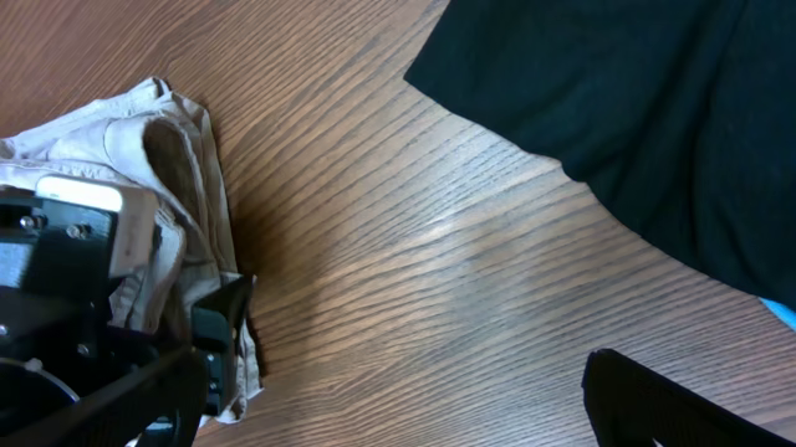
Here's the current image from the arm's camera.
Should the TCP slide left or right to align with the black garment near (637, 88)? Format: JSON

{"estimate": "right"}

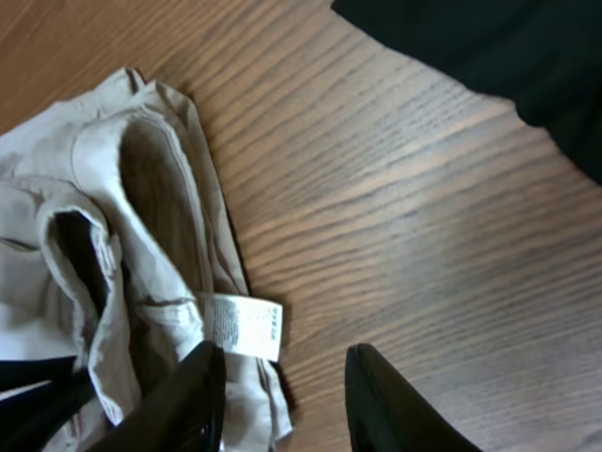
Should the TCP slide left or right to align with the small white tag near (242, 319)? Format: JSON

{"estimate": "left"}

